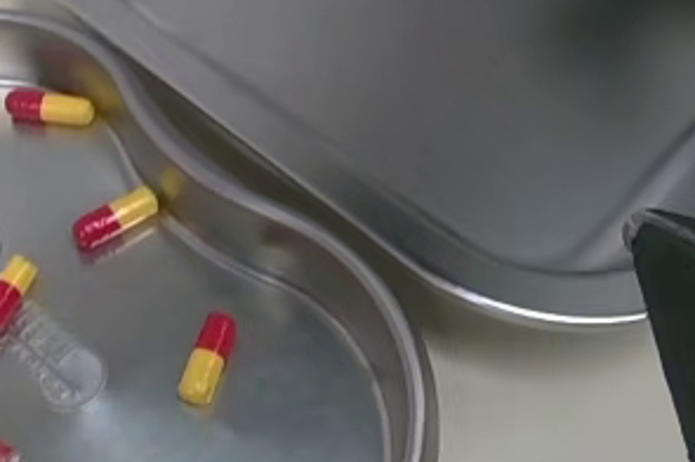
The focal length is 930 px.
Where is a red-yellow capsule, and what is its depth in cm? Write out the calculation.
Pixel: (217, 335)
Opposite edges: (191, 404), (225, 317)
Apparent size = √((225 − 191)² + (404 − 317)²) = 93 px
Real size ≈ 2.0 cm
Distance = focal length × real size ÷ apparent size = 930 × 2.0 ÷ 93 = 20.0 cm
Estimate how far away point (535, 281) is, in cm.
18.3
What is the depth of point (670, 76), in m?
0.241
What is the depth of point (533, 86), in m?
0.243
